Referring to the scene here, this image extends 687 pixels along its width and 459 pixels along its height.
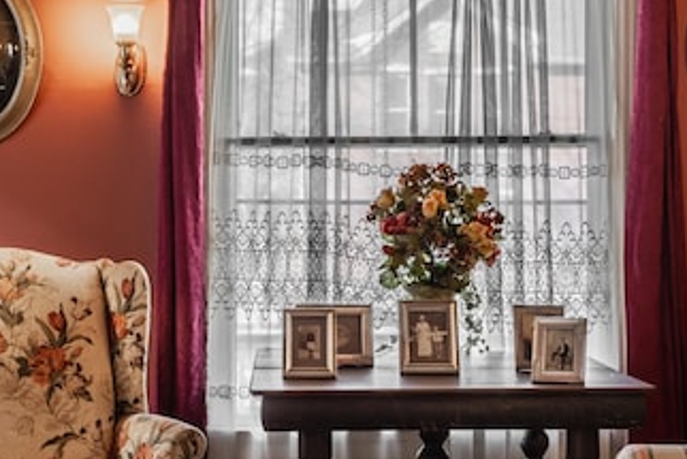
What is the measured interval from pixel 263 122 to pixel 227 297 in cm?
61

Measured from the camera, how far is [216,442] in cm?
474

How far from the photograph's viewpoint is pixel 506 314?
4.77m

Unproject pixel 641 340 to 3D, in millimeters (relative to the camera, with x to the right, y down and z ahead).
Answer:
(993, 371, 4689)

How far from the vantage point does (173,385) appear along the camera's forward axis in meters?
4.65

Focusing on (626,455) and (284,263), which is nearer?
(626,455)

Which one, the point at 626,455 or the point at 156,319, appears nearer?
the point at 626,455

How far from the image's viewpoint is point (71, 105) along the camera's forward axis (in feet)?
15.6

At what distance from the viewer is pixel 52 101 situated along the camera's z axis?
4.74 meters

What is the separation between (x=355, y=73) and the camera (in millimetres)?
4802

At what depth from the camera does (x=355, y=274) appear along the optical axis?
478cm

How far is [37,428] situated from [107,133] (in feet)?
3.95

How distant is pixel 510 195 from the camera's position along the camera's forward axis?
15.7 ft

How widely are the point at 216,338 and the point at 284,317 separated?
34.1 inches

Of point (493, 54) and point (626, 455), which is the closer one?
point (626, 455)

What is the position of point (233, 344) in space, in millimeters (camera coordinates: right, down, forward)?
(-377, 395, 4772)

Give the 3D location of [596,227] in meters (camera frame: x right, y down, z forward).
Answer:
(0.86, -0.01, 4.80)

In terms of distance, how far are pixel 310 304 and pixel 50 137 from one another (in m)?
1.12

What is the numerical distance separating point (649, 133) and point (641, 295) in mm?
543

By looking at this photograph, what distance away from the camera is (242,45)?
15.7 feet

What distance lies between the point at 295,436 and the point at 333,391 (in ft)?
3.72
